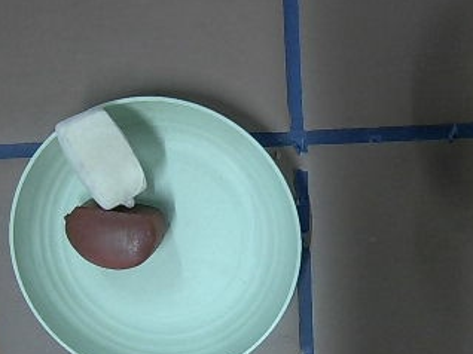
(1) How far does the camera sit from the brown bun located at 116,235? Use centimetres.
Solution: ~45.2cm.
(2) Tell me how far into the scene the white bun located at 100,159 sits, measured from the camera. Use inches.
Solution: ~17.2in.
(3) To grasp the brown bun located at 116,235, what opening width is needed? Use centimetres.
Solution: ~3.8cm.
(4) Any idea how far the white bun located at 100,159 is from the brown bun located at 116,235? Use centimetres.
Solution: ~5.0cm.
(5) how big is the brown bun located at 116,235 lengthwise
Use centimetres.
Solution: ~6.2cm.
